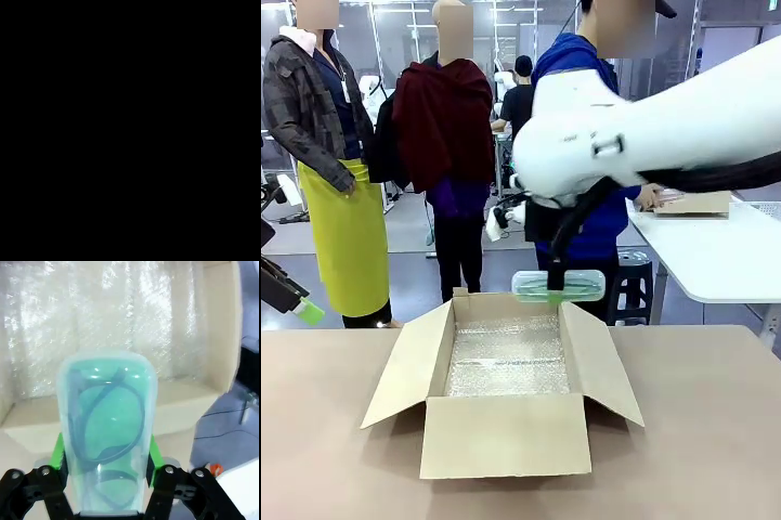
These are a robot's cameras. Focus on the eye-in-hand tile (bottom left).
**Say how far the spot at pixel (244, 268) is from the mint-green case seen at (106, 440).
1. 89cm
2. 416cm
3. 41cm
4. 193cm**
4. 193cm

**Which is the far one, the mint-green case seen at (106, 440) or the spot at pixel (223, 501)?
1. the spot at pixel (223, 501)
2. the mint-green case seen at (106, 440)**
2. the mint-green case seen at (106, 440)

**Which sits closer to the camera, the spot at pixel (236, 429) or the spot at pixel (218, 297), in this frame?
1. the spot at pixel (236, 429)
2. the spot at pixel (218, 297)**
2. the spot at pixel (218, 297)

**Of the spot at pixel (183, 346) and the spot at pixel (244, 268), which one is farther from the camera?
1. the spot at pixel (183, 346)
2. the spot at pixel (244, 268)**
2. the spot at pixel (244, 268)

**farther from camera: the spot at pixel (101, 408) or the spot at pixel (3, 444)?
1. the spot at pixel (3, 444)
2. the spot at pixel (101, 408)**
1. the spot at pixel (3, 444)

